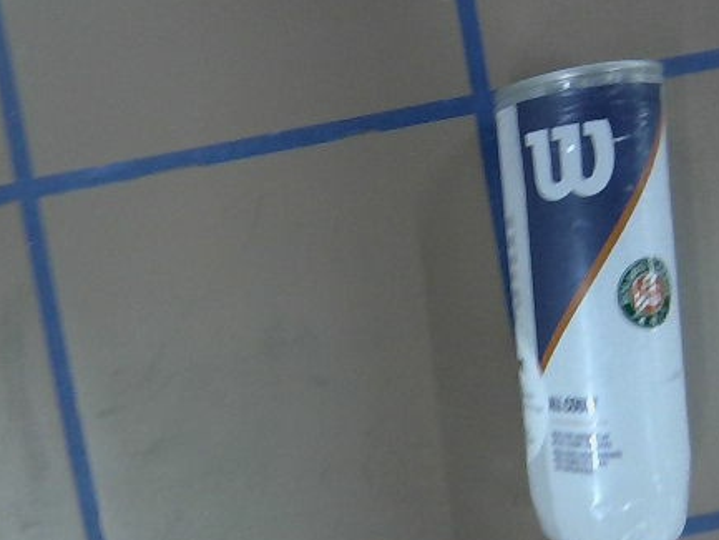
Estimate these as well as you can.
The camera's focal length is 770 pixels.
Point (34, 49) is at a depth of 39 centimeters.
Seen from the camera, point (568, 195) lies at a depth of 35 centimeters.
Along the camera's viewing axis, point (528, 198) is 36 centimeters out.
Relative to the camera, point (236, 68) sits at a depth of 40 centimeters.
